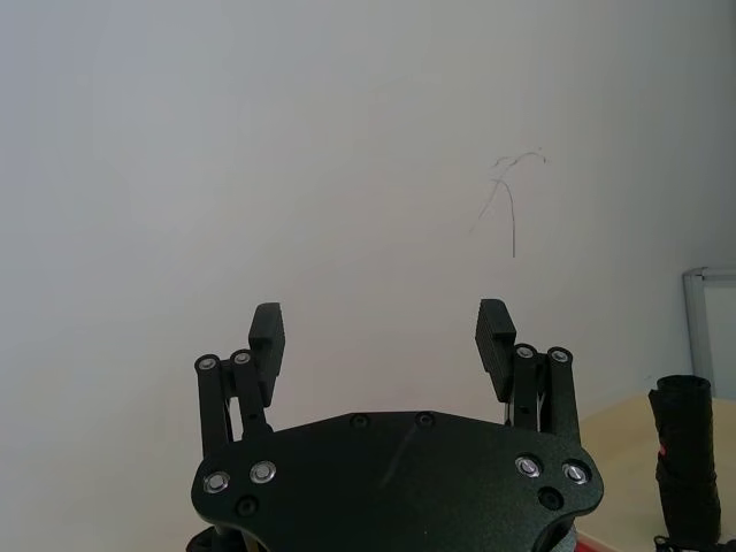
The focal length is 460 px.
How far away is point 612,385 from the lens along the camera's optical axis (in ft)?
2.391

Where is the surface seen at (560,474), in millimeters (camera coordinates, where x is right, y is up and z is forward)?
(42, -42, 98)

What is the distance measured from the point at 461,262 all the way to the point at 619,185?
356 millimetres

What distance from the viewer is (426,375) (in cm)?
56.2

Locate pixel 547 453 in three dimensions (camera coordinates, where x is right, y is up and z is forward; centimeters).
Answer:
(4.1, -3.9, 10.3)

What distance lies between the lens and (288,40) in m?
0.485

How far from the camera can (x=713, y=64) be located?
0.874 meters

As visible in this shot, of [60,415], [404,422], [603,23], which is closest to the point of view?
[404,422]

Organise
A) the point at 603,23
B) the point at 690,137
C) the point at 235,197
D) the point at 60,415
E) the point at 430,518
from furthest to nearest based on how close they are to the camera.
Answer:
the point at 690,137
the point at 603,23
the point at 235,197
the point at 60,415
the point at 430,518

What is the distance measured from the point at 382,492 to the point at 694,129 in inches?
40.24

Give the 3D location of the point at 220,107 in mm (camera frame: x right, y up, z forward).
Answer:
(-148, 174, 451)

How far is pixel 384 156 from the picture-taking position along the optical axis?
0.543 m

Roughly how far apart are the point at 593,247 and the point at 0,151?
746mm

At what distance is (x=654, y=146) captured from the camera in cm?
79.1

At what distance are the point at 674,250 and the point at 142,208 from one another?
86.1cm

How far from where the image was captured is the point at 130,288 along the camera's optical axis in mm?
413

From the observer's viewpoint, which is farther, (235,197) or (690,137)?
(690,137)

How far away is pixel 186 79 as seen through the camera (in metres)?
0.436

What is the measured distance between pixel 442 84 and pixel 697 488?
514mm

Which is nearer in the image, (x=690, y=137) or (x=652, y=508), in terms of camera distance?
(x=652, y=508)

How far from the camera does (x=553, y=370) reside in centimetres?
14.4

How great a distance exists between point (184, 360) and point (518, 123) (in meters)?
0.536

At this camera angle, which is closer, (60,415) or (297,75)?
(60,415)
